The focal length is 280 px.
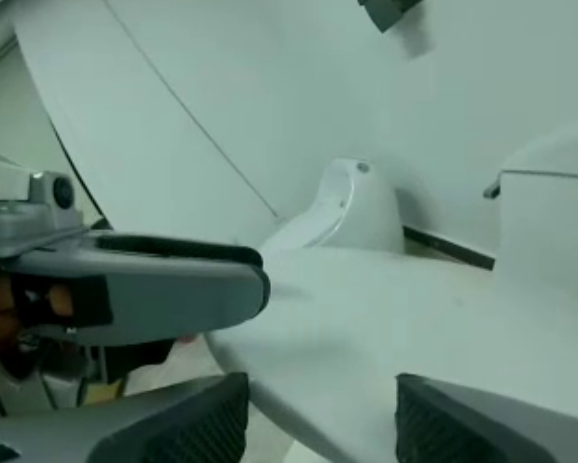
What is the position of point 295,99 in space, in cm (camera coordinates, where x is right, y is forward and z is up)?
(3.1, 169.6, 85.4)

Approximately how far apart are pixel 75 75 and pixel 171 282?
217.5 cm

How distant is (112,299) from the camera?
96mm

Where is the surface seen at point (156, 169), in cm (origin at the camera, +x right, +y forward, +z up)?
(-84.4, 168.4, 39.0)

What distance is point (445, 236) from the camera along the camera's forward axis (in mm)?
1181

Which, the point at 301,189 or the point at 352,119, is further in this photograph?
the point at 301,189

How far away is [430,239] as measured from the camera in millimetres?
1289

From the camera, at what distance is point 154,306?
0.335ft

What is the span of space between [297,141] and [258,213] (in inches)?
21.22

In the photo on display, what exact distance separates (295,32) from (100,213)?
5.471ft

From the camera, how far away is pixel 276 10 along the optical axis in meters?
1.448

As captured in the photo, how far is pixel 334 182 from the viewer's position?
1.260 m

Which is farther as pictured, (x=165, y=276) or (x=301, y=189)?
(x=301, y=189)

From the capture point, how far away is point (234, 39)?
5.123 ft

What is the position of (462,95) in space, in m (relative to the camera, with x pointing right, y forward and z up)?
(0.510, 0.689, 0.411)

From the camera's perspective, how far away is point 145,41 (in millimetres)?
1488

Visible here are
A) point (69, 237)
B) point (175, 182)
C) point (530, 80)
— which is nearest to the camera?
point (69, 237)

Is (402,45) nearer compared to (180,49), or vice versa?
(402,45)

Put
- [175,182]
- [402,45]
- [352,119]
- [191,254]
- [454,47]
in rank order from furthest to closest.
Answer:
[175,182] → [352,119] → [402,45] → [454,47] → [191,254]

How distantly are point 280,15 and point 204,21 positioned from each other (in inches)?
19.25

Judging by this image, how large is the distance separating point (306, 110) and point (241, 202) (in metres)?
0.737

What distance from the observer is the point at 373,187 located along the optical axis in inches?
42.09

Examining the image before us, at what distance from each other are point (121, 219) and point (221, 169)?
74.0 cm
